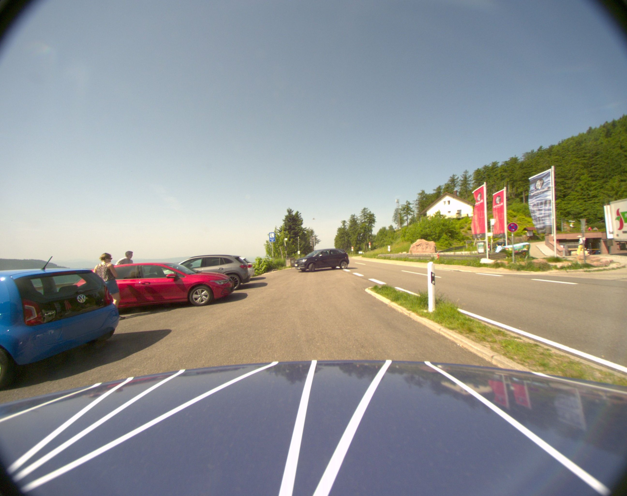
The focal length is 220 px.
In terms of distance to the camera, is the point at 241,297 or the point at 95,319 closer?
the point at 95,319

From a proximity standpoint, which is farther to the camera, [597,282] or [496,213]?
[496,213]

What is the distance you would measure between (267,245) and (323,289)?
19334mm

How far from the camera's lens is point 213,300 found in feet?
22.0

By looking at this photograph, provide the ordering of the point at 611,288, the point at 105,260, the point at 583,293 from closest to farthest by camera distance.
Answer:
the point at 105,260
the point at 583,293
the point at 611,288

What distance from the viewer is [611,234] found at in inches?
591

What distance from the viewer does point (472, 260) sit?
16.7 metres

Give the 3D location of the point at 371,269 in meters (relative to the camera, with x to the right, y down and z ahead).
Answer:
(4.58, 1.55, 17.67)

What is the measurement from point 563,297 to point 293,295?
862 centimetres

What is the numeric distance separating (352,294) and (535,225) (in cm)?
1580

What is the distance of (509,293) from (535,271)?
7.54 m

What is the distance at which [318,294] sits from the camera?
8.35m

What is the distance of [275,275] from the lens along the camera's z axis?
52.6ft

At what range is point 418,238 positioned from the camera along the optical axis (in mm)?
41505

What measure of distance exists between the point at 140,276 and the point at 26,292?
3.57 meters

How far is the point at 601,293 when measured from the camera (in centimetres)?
752

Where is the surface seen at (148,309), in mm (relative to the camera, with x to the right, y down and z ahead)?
(-4708, 1663, 6249)

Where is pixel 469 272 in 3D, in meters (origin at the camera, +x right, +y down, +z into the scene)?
(10.23, 1.48, 14.53)

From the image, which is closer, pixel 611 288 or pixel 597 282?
pixel 611 288

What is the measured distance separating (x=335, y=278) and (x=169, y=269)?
808cm

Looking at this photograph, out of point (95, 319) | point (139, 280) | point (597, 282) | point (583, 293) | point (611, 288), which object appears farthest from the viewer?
point (597, 282)

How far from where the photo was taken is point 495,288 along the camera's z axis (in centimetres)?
866

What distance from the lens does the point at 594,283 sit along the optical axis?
29.9ft
